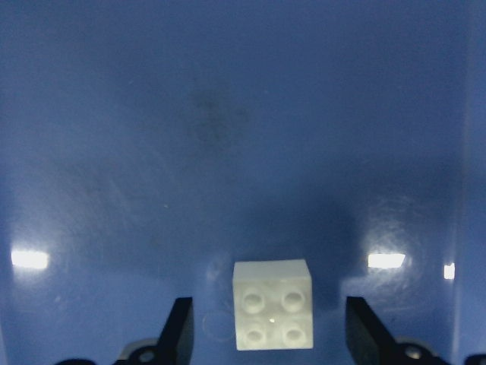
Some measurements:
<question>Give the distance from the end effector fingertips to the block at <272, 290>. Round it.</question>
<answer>Around 2 centimetres, I'd say.</answer>
